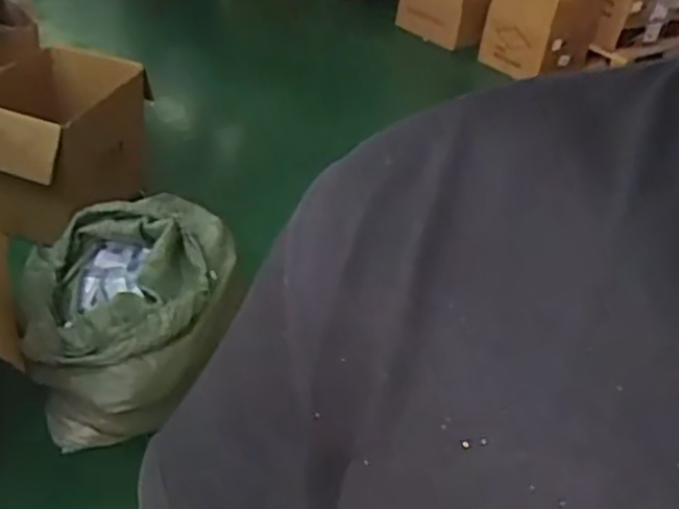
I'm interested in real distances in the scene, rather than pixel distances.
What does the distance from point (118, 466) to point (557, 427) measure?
1.49 m

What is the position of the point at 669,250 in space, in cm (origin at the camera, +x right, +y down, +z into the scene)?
(7.5, -0.1, 18.0)

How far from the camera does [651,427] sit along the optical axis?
6.85 inches

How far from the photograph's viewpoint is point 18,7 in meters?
1.95

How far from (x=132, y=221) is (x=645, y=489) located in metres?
1.41

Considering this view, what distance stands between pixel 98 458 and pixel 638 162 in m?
1.52

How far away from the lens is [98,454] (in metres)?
1.54

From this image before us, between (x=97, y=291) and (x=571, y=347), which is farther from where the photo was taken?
(x=97, y=291)

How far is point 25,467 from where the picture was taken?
1.47 m

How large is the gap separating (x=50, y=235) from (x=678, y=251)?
1970 millimetres

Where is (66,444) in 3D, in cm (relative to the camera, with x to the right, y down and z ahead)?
(-55.0, 38.3, 152.0)

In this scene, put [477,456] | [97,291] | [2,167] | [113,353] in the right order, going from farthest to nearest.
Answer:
[2,167]
[97,291]
[113,353]
[477,456]

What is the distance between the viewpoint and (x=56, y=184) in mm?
1804

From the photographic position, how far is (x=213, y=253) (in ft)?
5.01

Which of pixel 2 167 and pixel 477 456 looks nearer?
pixel 477 456

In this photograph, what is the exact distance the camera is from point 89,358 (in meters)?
1.28

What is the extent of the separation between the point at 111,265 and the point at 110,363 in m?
0.27

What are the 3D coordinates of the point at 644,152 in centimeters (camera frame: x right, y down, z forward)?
(7.5, -2.5, 19.5)

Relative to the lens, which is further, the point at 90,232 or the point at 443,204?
the point at 90,232

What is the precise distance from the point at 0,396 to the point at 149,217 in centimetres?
45.1

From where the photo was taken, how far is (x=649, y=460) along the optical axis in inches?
6.82

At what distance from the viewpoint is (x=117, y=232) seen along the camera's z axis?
59.11 inches

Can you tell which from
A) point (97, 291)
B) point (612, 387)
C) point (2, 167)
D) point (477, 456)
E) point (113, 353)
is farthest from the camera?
point (2, 167)
